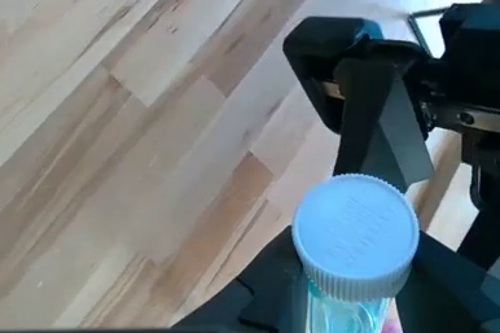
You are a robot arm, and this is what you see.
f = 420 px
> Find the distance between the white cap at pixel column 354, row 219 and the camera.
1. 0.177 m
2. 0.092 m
2
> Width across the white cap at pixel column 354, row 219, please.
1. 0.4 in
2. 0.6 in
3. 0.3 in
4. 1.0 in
4
